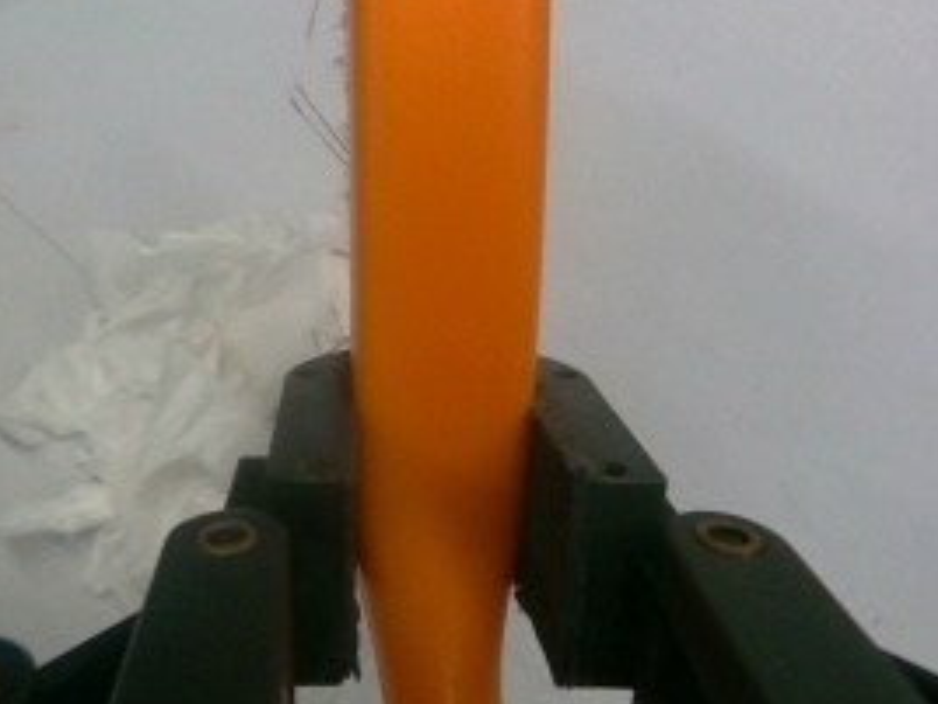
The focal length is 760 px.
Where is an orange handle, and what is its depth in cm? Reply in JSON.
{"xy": [449, 8], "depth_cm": 7.9}
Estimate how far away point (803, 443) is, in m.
0.219
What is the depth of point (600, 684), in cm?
7.9
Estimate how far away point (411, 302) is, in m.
0.085
